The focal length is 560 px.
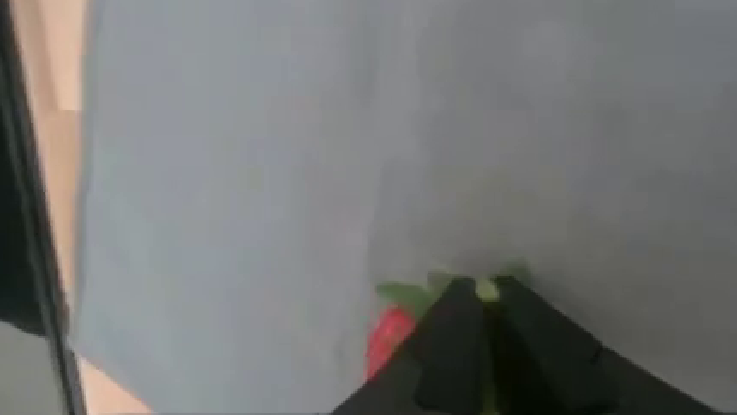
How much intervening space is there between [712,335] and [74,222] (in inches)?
8.50

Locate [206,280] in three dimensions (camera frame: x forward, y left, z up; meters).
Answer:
(0.176, 0.049, -0.022)

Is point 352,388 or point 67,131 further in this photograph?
point 67,131

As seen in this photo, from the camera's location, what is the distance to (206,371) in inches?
7.25

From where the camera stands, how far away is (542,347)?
72 millimetres

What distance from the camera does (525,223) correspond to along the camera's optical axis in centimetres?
11.0

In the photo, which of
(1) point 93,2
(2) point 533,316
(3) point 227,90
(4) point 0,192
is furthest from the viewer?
(4) point 0,192

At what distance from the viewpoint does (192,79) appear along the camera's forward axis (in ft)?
0.537

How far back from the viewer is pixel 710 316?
3.59 inches

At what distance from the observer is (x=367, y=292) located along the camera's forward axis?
13.8cm

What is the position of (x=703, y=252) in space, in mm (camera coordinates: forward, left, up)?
(90, -58, -8)

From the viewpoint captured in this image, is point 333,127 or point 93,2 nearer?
point 333,127

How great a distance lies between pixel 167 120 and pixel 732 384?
0.160 meters

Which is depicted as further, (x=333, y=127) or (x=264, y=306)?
(x=264, y=306)

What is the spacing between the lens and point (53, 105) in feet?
0.714

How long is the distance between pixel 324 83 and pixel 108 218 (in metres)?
0.110

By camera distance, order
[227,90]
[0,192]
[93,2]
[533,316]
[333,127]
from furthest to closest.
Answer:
[0,192], [93,2], [227,90], [333,127], [533,316]

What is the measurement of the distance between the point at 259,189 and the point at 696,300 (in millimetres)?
109

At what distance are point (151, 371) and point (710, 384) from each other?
0.582 feet

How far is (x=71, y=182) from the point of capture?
219 millimetres

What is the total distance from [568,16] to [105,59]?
15.1cm

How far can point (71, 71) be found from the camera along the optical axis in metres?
0.206

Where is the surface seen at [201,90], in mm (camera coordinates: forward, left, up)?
(162, 47, 33)
